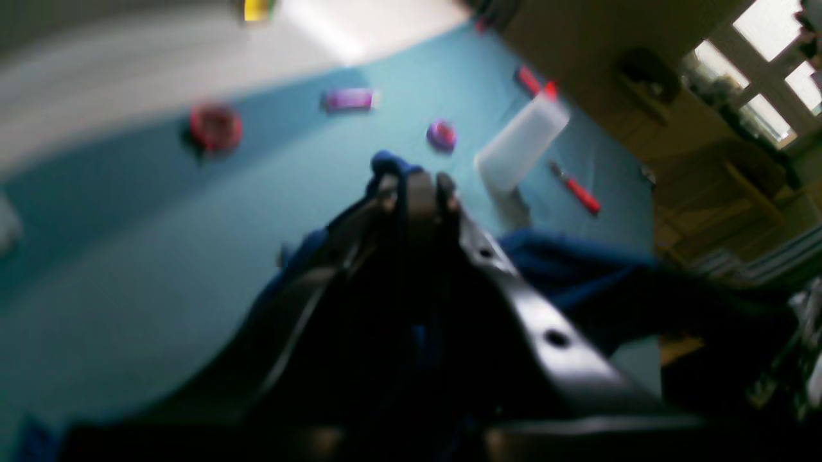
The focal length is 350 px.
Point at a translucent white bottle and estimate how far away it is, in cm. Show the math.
Location: (506, 159)
Edge pixels: (484, 183), (562, 104)
Size in the image = √((562 - 484)² + (183 - 104)²) = 111 px
Real size ≈ 16.2 cm
Distance = focal length × real size / size in the image = 350 × 16.2 / 111 = 51.1 cm
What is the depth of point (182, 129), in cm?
34.2
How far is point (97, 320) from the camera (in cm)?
23.2
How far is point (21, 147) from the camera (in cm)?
26.5
